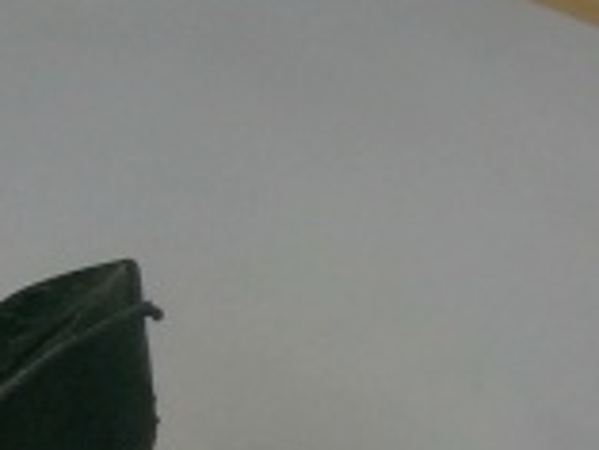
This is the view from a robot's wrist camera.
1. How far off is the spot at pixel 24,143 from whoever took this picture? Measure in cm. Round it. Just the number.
40
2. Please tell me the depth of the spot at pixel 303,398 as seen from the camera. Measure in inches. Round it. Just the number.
11
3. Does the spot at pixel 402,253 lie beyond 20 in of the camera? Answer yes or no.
no
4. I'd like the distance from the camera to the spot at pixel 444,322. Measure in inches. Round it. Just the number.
11
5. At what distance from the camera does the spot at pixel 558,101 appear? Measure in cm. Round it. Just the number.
40
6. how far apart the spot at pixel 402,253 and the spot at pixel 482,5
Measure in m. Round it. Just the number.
0.23
